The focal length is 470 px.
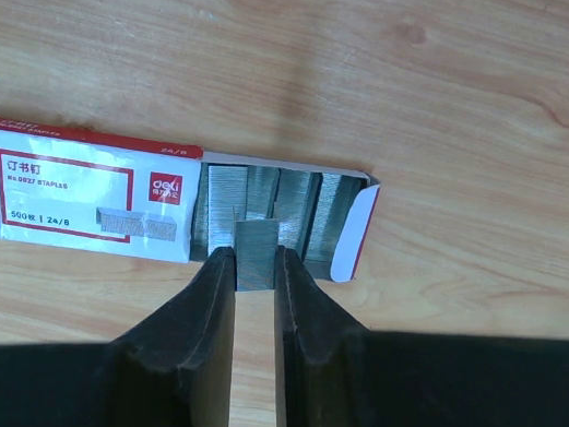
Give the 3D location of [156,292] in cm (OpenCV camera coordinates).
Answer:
(-4.9, 3.0, 17.7)

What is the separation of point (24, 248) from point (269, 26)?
117mm

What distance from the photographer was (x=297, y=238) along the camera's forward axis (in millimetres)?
160

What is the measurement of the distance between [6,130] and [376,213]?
4.81 inches

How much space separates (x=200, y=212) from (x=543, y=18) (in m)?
0.118

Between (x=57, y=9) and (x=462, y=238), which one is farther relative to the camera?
(x=462, y=238)

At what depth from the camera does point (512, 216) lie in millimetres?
170

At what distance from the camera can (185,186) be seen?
0.474 ft

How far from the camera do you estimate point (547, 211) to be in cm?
17.0

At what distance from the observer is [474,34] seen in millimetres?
140

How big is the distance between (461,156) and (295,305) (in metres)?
0.091

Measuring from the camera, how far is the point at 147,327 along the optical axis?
0.085 m

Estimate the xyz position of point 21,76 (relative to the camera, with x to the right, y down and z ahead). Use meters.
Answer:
(-0.081, -0.042, 0.137)

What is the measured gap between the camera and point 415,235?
17.1 cm

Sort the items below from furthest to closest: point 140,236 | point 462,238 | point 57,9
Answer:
point 462,238, point 140,236, point 57,9

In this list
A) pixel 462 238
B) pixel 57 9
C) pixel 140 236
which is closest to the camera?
pixel 57 9

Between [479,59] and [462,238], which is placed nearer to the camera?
[479,59]

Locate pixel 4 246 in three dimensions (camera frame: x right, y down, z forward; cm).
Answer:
(-10.2, 1.2, 16.4)

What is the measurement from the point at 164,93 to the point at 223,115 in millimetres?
19

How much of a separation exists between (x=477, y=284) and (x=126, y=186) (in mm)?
134

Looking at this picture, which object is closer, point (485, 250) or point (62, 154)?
point (62, 154)

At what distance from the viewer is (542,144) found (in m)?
0.158

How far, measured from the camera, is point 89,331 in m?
0.184
